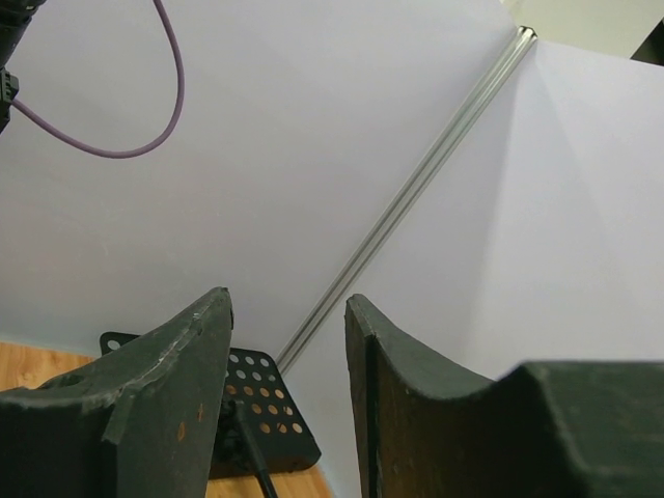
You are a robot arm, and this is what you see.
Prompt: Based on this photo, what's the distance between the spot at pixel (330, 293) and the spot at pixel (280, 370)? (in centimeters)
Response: 23.3 centimeters

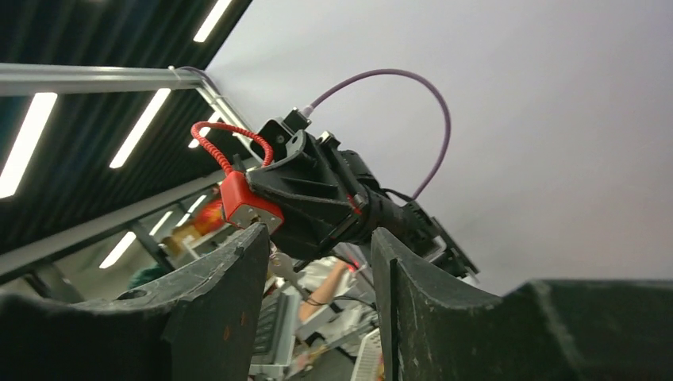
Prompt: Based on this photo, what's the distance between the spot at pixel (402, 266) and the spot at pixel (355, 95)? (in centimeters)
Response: 64.6 centimeters

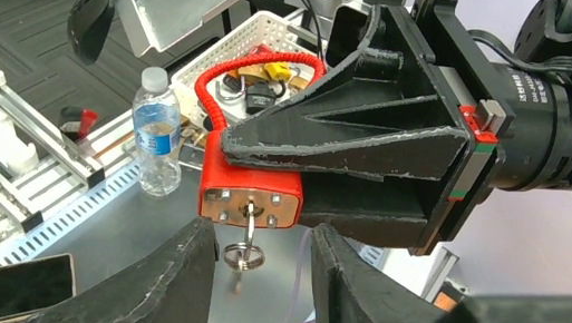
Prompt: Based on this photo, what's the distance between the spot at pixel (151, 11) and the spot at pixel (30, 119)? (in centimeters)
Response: 39.5 centimeters

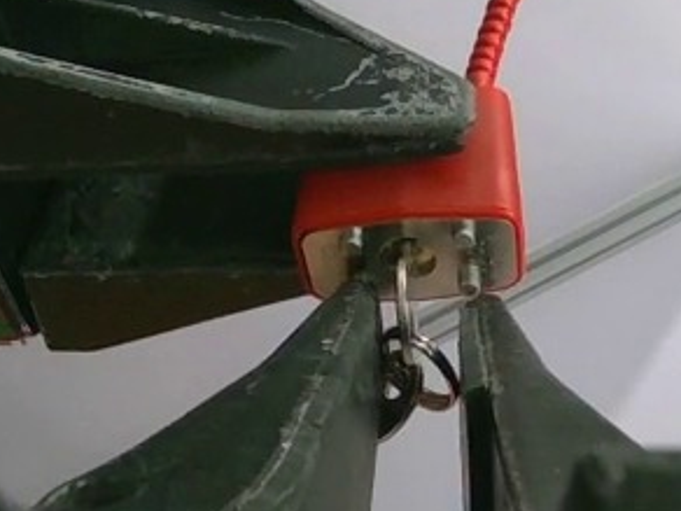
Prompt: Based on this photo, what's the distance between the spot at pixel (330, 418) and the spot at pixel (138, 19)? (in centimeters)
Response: 8.5 centimeters

